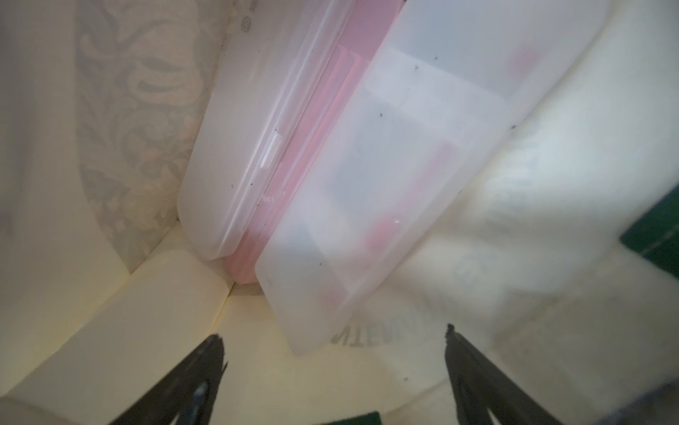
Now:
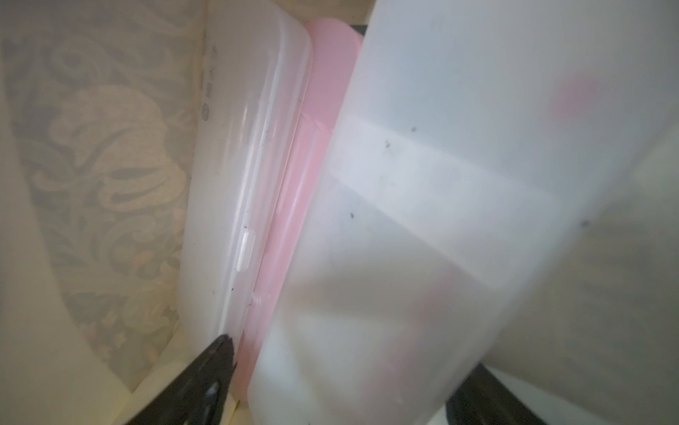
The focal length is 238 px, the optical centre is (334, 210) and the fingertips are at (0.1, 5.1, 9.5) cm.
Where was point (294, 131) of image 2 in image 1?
[329, 57]
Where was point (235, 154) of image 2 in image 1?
[278, 64]
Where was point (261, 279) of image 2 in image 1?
[275, 181]
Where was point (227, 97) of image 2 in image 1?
[276, 14]
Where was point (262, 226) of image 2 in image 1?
[286, 134]
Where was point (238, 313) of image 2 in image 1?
[247, 210]
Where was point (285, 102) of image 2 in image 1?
[329, 31]
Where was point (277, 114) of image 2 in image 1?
[321, 39]
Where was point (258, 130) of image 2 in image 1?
[304, 48]
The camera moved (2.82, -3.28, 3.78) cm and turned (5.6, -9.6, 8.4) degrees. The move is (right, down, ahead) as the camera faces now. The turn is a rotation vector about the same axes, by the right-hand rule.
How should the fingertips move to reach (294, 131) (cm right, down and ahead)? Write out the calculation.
Match in image 1: (329, 57)
Lens distortion: small
Without the rotation = (329, 57) rotated by (-5.6, 9.6, -8.4) degrees = (349, 87)
Shift in x = 349 − 294 = 55 px
Pixels from centre = 349 − 334 = 15 px
Depth = (focal length × move right − pixels from centre × move ahead) / shift = (238 × 2.82 − 15 × 3.78) / 55 = (671.16 − 56.7) / 55 = 614.46 / 55 = 11.2 cm
Right of the camera ≈ -1.9 cm
Down from the camera ≈ -3.5 cm
Offset = (right, down, depth) − fingertips = (-1.9, -3.5, 11.2) − (0.1, 5.1, 9.5) = (-2.0, -8.6, 1.7) cm
Between the fingers? no
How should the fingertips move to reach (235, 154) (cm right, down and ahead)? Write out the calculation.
Match in image 1: (278, 64)
Lens distortion: small
Without the rotation = (278, 64) rotated by (-5.6, 9.6, -8.4) degrees = (303, 104)
Shift in x = 303 − 235 = 68 px
Pixels from centre = 303 − 334 = -31 px
Depth = (focal length × move right − pixels from centre × move ahead) / shift = (238 × 2.82 − (-31) × 3.78) / 68 = (671.16 − (-117.18)) / 68 = 788.34 / 68 = 11.6 cm
Right of the camera = (x − centre x) × depth / focal length = (235 − 334) × 11.6 / 238 = -4.8 cm
Down from the camera = (y − centre y) × depth / focal length = (154 − 210) × 11.6 / 238 = -2.7 cm
Offset = (right, down, depth) − fingertips = (-4.8, -2.7, 11.6) − (0.1, 5.1, 9.5) = (-4.9, -7.8, 2.1) cm
Between the fingers? no
